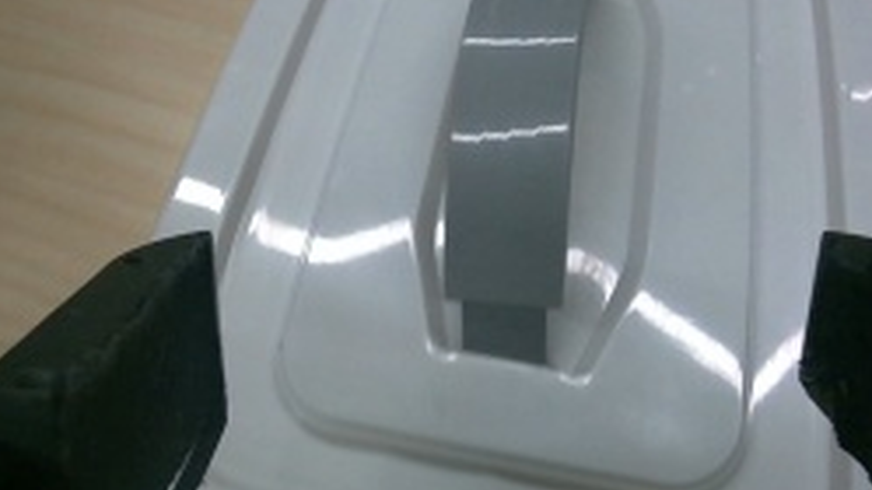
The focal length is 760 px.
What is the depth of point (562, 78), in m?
0.15
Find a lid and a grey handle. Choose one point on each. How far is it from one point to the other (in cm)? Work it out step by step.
Lid: pixel (548, 222), depth ≈ 14.5 cm
Grey handle: pixel (520, 159), depth ≈ 14.5 cm
Gap in the image plane ≈ 1.3 cm
Depth gap = 14.5 − 14.5 = 0.0 cm
Straight-line distance = √(gap in the image plane² + depth gap²) = √(1.3² + 0.0²) = 1.3 cm
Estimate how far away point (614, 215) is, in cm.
18.8
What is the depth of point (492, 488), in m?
0.16
